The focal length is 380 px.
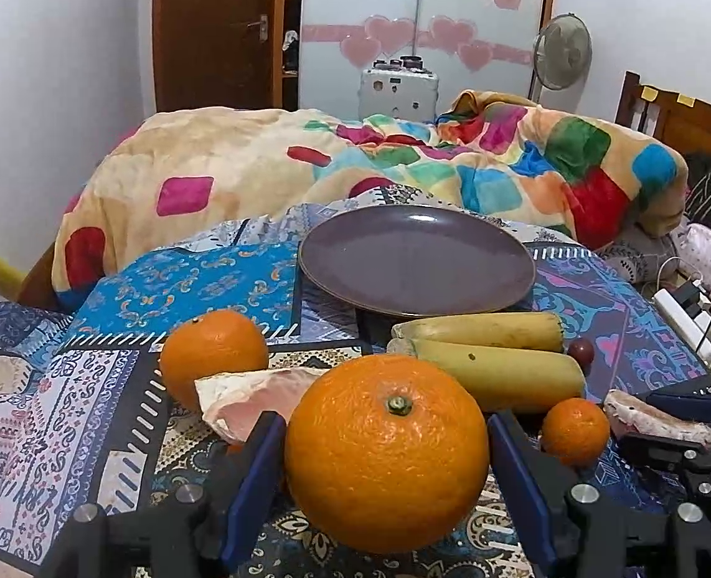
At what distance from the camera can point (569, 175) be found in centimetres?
67.3

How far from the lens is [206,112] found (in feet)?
2.69

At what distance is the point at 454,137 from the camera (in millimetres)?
1045

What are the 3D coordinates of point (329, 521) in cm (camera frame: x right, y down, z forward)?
(-0.8, 6.2, 9.0)

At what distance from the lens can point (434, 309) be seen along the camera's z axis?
0.27m

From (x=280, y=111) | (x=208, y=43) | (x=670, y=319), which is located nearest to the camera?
(x=670, y=319)

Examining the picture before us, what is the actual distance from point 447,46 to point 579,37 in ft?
2.38

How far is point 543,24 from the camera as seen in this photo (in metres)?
1.67

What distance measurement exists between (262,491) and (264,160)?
60.2 cm

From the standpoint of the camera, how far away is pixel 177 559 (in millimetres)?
51

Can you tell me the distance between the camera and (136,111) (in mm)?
2081

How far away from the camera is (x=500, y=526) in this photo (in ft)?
0.45

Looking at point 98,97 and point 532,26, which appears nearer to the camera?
point 98,97

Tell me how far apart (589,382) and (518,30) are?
2.31m

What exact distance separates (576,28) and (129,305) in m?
2.03

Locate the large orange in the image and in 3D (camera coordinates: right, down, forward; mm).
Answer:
[386, 452], at (7, 41, 89)

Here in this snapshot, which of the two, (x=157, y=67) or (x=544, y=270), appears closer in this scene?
(x=544, y=270)

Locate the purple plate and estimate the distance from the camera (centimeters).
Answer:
(417, 259), 32.8 centimeters

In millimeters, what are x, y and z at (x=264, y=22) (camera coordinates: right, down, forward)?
(-625, -1744, 2005)
